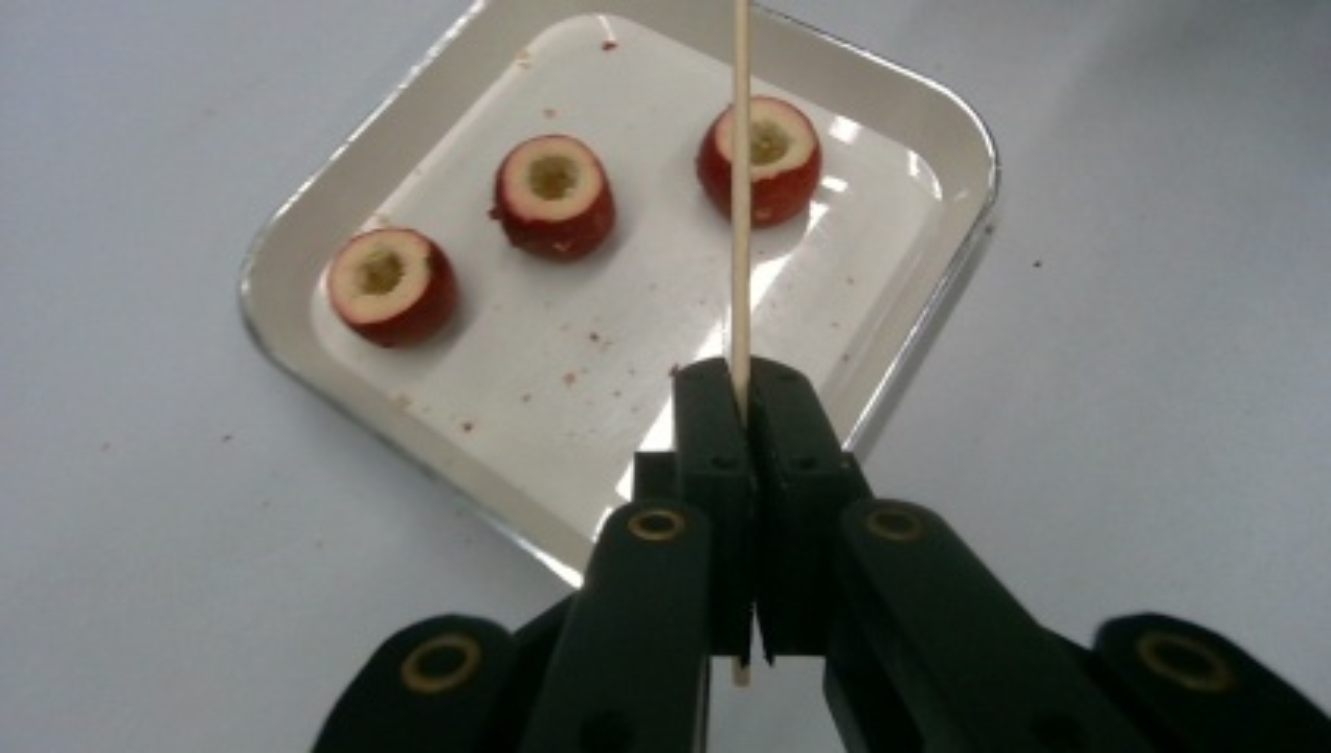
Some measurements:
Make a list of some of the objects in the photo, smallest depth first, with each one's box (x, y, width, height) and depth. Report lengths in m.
- cored red apple: [697, 97, 125, 129], 0.165 m
- white metal tray: [242, 0, 756, 577], 0.167 m
- cored red apple: [326, 229, 132, 119], 0.170 m
- cored red apple: [493, 135, 122, 125], 0.172 m

